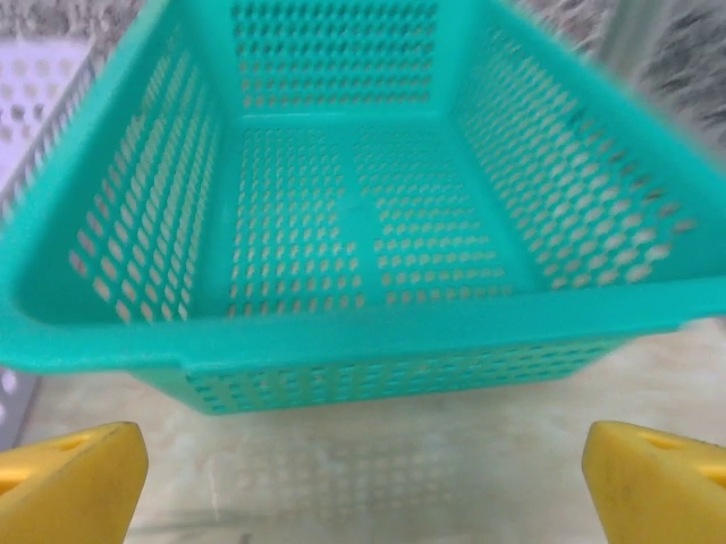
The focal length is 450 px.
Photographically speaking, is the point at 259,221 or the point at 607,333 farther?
the point at 259,221

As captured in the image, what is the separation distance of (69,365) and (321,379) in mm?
83

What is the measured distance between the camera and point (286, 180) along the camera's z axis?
13.12 inches

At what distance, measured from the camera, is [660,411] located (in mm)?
219

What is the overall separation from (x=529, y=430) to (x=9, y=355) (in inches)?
7.90

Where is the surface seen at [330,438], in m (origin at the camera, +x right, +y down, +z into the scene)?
(-0.015, 0.073, 0.203)

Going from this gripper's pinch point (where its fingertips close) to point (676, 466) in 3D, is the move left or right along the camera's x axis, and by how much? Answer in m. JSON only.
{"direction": "right", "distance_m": 0.049}

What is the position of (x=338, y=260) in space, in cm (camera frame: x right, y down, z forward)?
(-1.5, -1.0, 28.0)

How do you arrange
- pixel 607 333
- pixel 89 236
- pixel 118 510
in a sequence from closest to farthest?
1. pixel 118 510
2. pixel 607 333
3. pixel 89 236

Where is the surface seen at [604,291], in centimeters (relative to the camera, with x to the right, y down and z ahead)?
(6.9, 0.4, 12.7)

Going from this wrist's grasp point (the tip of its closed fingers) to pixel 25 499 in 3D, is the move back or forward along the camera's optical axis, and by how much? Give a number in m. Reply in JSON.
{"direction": "back", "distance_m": 0.029}

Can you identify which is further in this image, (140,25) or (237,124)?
(237,124)

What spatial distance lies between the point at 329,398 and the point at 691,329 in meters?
0.22

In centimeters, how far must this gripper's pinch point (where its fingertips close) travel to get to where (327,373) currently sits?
6.7

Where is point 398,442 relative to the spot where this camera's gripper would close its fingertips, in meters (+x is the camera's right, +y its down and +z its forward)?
(0.016, 0.040, 0.109)

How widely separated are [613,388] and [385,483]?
5.06 inches

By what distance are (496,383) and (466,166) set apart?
0.20 metres

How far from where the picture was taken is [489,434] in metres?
0.21

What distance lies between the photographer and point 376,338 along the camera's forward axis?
4.51 inches

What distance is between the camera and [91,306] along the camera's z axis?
0.15 metres

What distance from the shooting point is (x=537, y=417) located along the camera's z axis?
21.4cm

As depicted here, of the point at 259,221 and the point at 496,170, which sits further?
the point at 496,170

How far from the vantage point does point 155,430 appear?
201mm

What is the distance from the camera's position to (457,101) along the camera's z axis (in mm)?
393

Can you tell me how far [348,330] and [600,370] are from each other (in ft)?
0.59

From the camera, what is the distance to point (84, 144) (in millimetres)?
172

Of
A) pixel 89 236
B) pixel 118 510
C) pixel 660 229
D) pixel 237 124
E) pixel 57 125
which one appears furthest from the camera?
pixel 237 124
